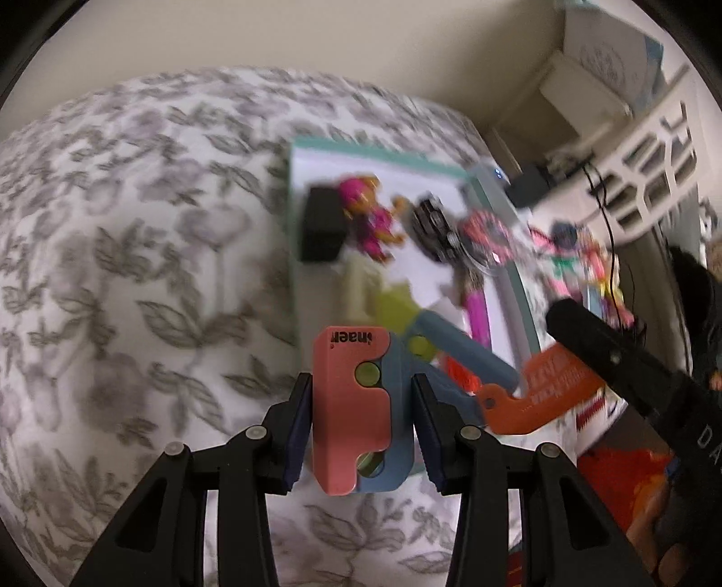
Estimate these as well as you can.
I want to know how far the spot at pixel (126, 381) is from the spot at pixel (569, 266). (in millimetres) 596 millimetres
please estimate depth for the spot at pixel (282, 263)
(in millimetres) 211 millimetres
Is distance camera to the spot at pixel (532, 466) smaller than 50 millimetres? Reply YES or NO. NO
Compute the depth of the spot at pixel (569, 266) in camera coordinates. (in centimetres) 38.0 centimetres
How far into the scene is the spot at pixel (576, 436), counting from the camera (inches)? 10.6 inches
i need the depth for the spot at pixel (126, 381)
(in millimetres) 139 millimetres
